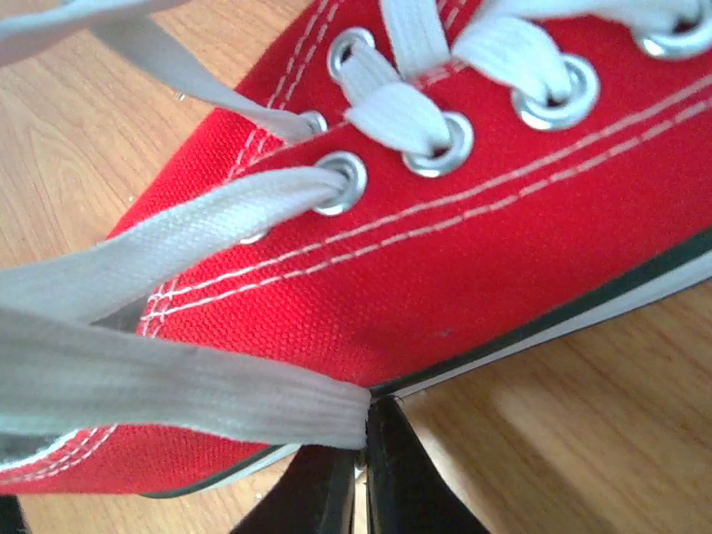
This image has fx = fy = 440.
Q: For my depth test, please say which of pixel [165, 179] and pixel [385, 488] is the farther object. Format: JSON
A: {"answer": "pixel [165, 179]"}
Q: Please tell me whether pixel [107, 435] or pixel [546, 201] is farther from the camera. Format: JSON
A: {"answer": "pixel [107, 435]"}
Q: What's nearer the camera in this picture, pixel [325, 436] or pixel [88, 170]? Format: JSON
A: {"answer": "pixel [325, 436]"}
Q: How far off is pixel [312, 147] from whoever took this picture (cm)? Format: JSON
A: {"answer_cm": 6.9}
